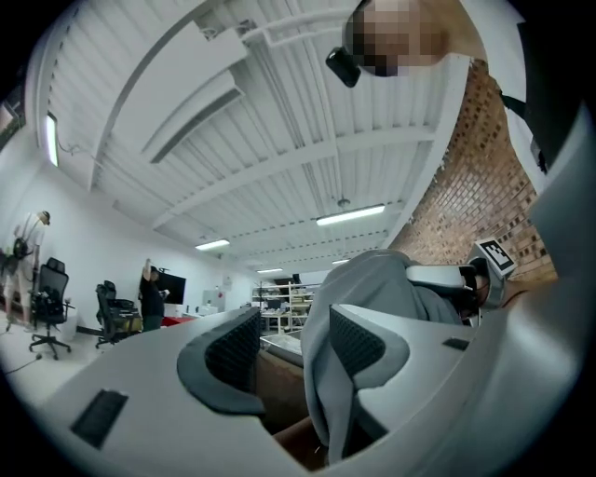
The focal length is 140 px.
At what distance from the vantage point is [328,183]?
219.1cm

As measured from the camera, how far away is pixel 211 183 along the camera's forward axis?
6.640 ft

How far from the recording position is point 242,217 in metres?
2.993

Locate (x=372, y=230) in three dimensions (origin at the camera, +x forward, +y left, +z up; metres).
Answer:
(3.780, -2.303, 0.160)

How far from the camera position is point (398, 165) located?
1759mm

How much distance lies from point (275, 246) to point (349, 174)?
10.403 ft

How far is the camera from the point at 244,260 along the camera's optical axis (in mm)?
5441

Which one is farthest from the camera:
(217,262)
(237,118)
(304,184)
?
(217,262)

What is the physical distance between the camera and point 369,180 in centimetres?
208.3

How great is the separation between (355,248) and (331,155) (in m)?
4.062

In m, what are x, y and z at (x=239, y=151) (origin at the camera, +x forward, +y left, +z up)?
(1.591, 0.706, 1.101)

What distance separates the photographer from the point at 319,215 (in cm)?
305.5

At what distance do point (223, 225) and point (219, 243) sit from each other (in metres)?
0.481

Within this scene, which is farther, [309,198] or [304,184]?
[309,198]

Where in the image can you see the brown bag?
(279, 383)

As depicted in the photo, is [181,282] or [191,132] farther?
[181,282]

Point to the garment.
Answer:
[372, 280]

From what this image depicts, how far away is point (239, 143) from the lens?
149.4 centimetres

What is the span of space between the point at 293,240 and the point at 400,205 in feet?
9.666
